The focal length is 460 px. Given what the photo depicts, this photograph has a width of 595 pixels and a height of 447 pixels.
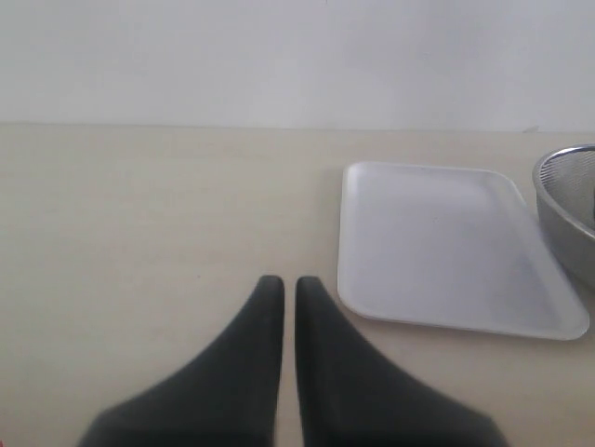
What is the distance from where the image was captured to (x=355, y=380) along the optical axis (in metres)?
0.066

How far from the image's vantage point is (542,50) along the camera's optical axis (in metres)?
0.612

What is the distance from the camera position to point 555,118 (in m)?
0.672

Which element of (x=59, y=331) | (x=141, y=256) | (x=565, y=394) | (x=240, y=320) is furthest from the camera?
(x=141, y=256)

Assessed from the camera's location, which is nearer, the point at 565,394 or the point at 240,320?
the point at 240,320

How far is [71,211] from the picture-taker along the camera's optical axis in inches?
18.52

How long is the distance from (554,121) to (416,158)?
0.241 metres

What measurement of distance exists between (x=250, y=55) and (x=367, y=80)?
0.531ft

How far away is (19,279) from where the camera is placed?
0.385m

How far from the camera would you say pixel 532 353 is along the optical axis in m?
0.336

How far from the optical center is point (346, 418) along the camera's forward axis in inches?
2.09

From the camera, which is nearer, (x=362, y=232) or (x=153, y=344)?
(x=153, y=344)

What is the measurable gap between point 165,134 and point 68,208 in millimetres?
197

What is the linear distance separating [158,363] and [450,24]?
0.520 metres

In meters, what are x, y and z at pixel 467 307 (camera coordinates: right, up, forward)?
(0.139, -0.085, 0.374)

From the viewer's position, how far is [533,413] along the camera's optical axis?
295mm

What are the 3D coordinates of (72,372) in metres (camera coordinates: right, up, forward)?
(-0.149, -0.114, 0.310)

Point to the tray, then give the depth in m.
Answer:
(437, 243), 0.446 m
